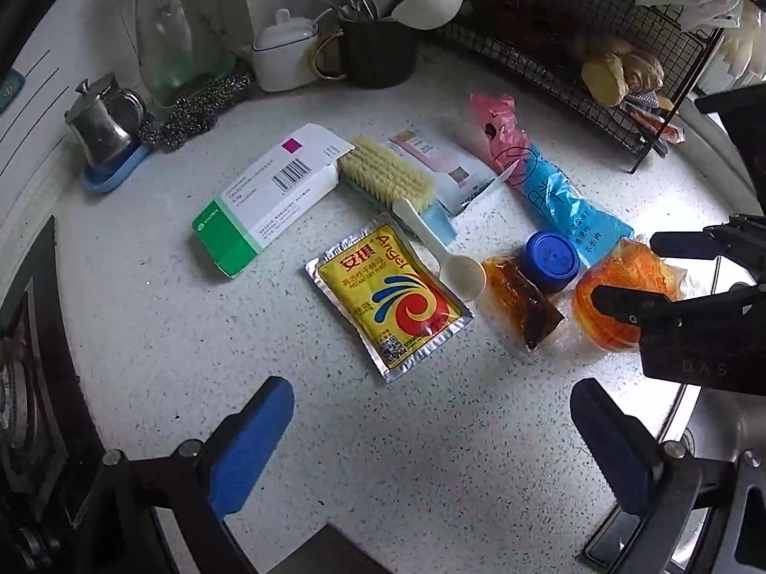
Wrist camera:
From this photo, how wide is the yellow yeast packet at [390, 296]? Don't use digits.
six centimetres

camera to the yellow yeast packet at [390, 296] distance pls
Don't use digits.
twenty-two centimetres

